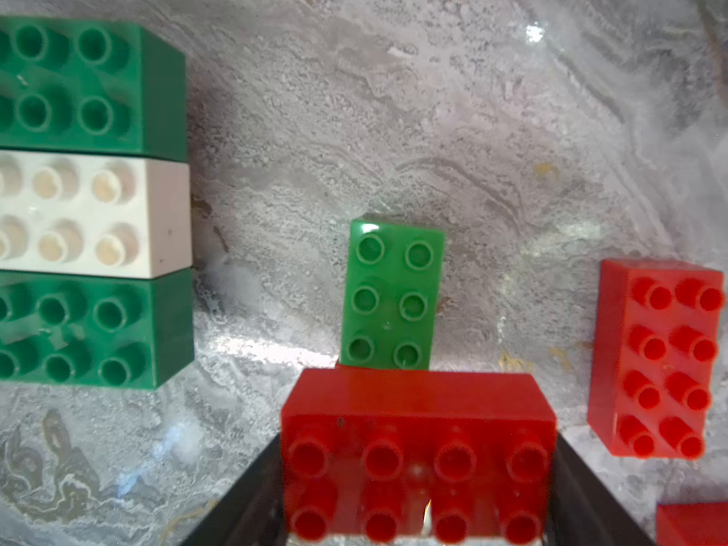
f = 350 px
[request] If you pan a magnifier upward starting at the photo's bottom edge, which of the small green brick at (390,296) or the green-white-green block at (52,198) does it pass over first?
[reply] the small green brick
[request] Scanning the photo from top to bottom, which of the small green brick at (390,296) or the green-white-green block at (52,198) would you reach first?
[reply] the green-white-green block
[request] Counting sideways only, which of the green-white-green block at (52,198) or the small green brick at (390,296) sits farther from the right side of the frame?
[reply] the green-white-green block
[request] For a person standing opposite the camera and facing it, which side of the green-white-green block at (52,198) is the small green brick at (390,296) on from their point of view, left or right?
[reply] left
